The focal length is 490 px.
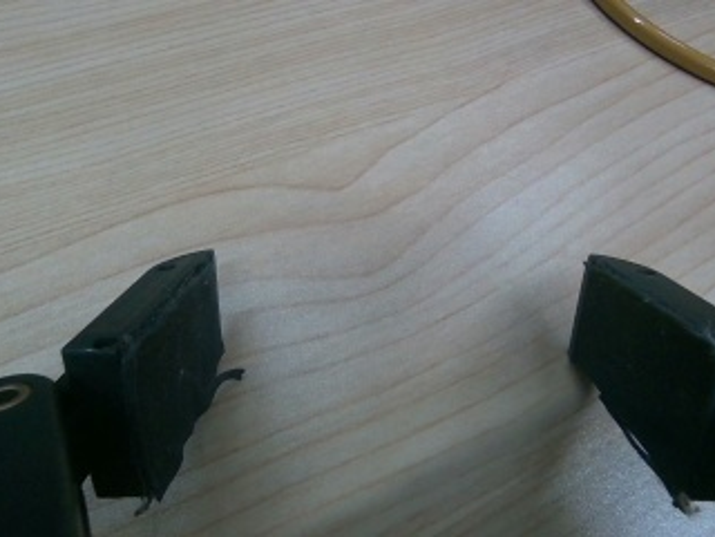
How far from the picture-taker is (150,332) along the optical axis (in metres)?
0.07

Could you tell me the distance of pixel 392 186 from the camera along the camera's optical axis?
12.8 cm

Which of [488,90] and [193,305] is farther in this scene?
[488,90]

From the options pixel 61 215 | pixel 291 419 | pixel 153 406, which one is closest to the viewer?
pixel 153 406

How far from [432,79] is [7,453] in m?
0.14

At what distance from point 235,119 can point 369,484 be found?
0.10 meters

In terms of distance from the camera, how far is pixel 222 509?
94 millimetres

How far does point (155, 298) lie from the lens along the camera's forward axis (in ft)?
0.24

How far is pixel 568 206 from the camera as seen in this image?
0.12 meters

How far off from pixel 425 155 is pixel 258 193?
0.05 m

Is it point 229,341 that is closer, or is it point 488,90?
point 229,341

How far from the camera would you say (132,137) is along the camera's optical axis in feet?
0.44

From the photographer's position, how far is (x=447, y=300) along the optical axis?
0.11m

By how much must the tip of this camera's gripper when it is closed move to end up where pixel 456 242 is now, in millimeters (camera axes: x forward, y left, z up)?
(7, -16, 14)

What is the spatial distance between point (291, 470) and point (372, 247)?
54 millimetres

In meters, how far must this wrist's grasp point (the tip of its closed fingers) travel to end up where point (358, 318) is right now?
0.01

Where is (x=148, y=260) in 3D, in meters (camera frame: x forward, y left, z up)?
(0.118, 0.051, 0.002)

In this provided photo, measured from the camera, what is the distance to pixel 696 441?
0.07m

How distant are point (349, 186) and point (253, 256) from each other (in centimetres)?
3.1

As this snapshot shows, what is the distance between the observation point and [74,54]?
0.15 metres

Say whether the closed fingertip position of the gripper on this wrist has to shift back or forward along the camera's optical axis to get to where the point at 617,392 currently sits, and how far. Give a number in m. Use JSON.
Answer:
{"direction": "back", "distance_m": 0.031}

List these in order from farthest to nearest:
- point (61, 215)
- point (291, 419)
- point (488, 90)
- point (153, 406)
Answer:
point (488, 90)
point (61, 215)
point (291, 419)
point (153, 406)

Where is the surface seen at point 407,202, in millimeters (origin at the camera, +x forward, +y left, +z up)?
(125, -13, 17)

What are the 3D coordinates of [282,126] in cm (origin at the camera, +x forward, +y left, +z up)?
(13.7, 2.1, 4.0)

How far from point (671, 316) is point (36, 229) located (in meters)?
0.14

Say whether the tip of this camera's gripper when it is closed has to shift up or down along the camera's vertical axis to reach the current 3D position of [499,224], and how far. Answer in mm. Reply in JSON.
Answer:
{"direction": "up", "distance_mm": 19}
